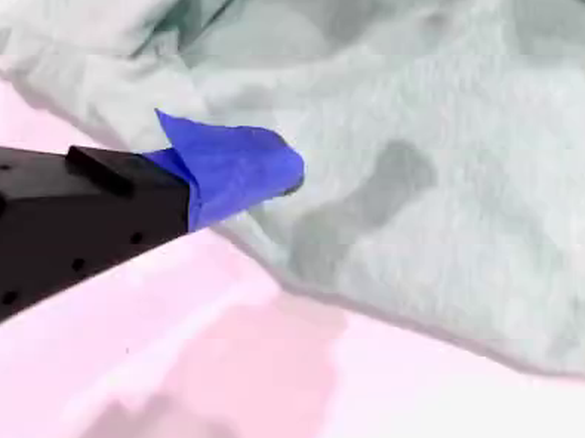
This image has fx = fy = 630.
Q: Tell me by how much point <28, 323> is farther from the camera than point <517, 275>. (in centimetres) No need to be exact. Tell me briefly.
A: About 5 cm further away.
Q: distance from camera to point <557, 363>? (in centimetres) No need to be exact. Tell me briefly.
A: Approximately 12 cm.
Q: Point <560, 401> closer than 6 cm to the lens?
A: No
Q: Determine whether point <74, 392> is positioned at a distance of less than 30 cm from the camera.
A: Yes
